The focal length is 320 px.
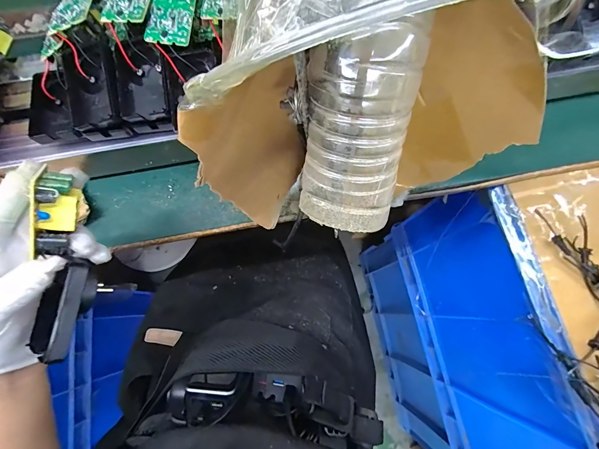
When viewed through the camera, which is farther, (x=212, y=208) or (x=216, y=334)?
(x=216, y=334)

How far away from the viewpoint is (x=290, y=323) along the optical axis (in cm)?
47.5

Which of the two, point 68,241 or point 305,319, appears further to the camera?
point 305,319

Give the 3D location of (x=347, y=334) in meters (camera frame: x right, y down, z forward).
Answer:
(0.072, 0.164, 0.489)

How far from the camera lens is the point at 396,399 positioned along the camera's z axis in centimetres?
96.3

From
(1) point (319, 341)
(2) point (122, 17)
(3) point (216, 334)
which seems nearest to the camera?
(2) point (122, 17)

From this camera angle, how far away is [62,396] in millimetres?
586

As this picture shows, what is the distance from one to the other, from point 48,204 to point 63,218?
1.3cm

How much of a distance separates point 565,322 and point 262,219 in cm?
33.1

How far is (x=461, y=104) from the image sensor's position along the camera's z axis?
227 millimetres

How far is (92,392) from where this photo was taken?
26.10 inches

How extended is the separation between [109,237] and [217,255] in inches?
10.00

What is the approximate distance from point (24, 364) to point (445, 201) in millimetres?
528

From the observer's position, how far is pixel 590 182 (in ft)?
1.222

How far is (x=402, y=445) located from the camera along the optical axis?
3.162 feet

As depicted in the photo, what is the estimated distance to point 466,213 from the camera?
0.447 meters

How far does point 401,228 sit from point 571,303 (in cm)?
36.8

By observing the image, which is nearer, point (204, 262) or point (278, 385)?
point (278, 385)

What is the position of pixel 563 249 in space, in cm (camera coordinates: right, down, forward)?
(28.4, 2.5, 34.6)

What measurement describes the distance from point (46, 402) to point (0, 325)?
0.122 m

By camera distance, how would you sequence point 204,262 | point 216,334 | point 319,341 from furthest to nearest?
1. point 204,262
2. point 319,341
3. point 216,334

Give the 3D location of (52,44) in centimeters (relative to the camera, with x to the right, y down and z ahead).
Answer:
(-22.2, -16.2, 27.4)

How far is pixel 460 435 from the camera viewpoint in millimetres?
606
